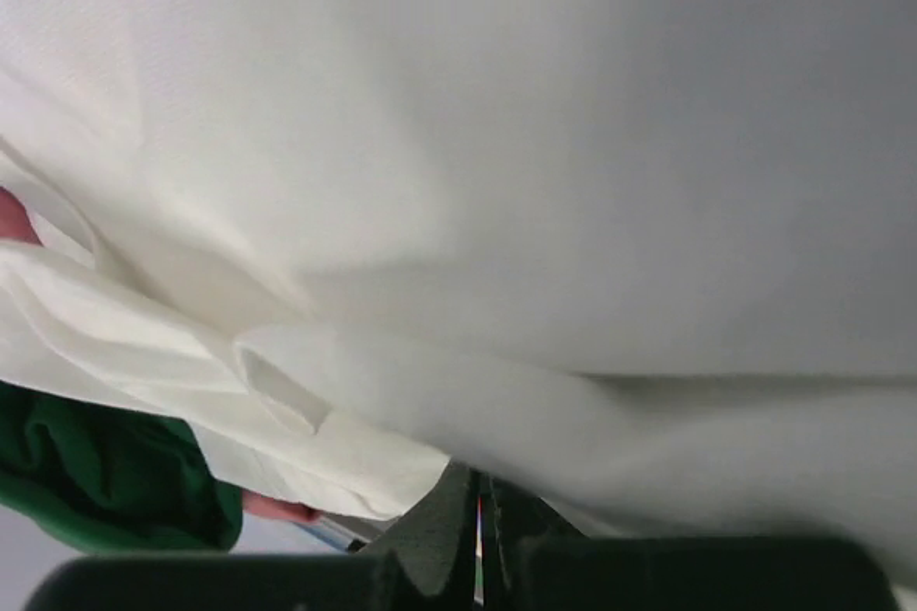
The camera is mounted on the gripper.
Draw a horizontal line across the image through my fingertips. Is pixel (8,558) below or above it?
Below
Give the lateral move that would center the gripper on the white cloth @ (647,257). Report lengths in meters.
Right 0.024 meters
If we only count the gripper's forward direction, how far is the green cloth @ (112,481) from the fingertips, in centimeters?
Approximately 2.7 centimeters
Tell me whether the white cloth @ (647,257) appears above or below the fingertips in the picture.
Above
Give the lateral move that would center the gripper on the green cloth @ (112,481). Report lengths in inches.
Left 5.2 inches
